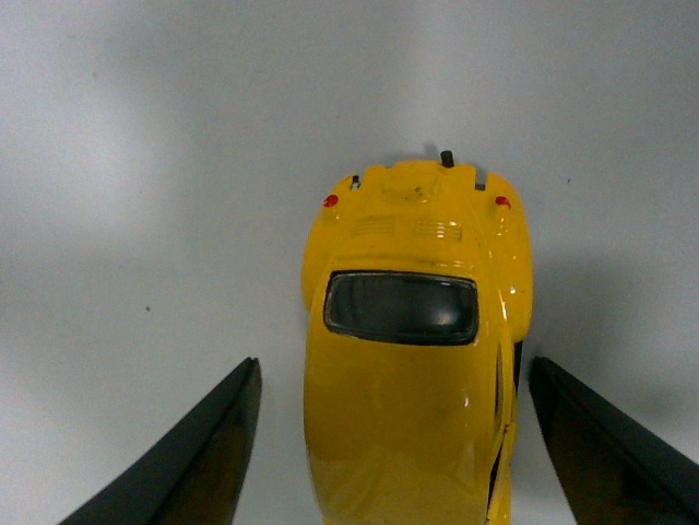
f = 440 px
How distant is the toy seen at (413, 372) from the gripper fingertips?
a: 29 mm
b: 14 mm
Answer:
a
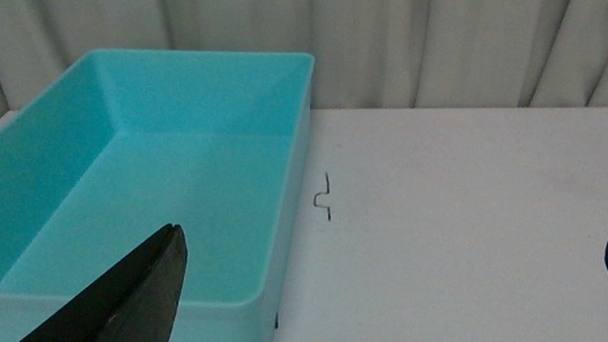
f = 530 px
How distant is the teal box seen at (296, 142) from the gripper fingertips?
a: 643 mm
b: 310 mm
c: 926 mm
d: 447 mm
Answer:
b
